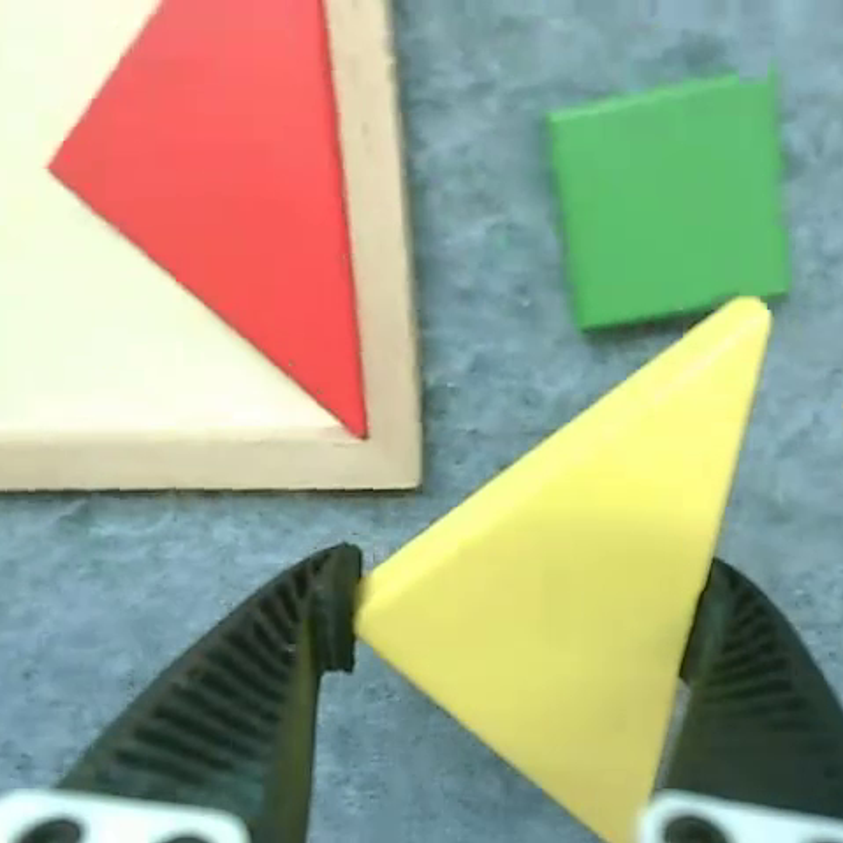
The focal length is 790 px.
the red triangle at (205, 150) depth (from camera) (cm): 12.7
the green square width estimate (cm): 3.3
